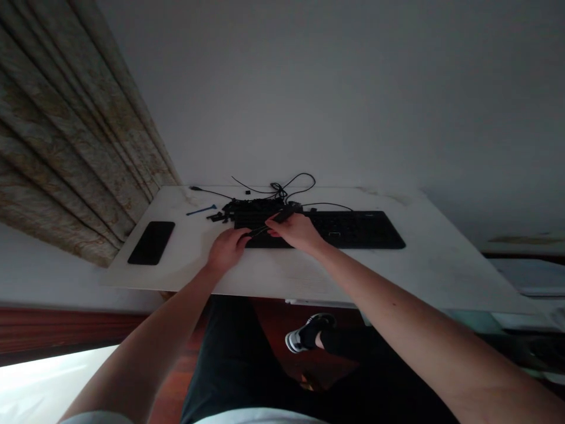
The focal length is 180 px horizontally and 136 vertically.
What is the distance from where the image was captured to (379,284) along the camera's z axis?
29.3 cm

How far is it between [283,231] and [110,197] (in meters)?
0.395

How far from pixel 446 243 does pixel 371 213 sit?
0.557ft

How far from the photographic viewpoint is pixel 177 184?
0.589 meters

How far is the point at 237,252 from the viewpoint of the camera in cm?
39.7

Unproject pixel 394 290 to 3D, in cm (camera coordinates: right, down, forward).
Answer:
(14.4, 13.9, 29.1)

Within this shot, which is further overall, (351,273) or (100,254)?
(100,254)

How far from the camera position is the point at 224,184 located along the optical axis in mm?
620

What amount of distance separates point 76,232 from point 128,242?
0.151 m

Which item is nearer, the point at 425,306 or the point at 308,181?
the point at 425,306

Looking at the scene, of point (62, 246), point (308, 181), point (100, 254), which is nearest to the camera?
point (62, 246)

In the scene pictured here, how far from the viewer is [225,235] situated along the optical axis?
403 millimetres

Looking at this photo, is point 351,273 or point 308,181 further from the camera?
point 308,181

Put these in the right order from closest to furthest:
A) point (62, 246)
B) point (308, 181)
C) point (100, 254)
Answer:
point (62, 246) < point (100, 254) < point (308, 181)

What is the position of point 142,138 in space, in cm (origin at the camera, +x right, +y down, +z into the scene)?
(-35.4, -25.1, 39.5)

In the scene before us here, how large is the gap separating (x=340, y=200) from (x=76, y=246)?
70.0 centimetres

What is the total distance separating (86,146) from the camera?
0.247m

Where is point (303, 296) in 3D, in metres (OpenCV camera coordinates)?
(0.041, 0.243, 0.424)

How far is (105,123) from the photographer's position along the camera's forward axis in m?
0.289

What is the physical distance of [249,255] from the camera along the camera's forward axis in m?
0.451

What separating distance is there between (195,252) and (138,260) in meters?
0.140

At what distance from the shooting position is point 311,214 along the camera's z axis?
22.53 inches

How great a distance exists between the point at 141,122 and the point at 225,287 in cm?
55.0
